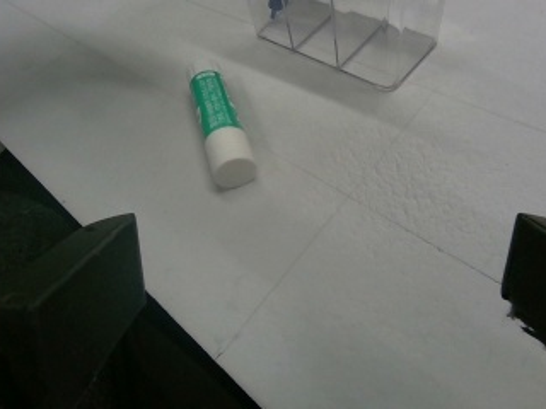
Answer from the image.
the spot at pixel (x=485, y=96) or the spot at pixel (x=92, y=176) in front: The spot at pixel (x=485, y=96)
dist the spot at pixel (x=96, y=195) to the spot at pixel (x=220, y=132): 9.9cm
the spot at pixel (x=220, y=132) vs the spot at pixel (x=386, y=391) depth delta: 6.0cm
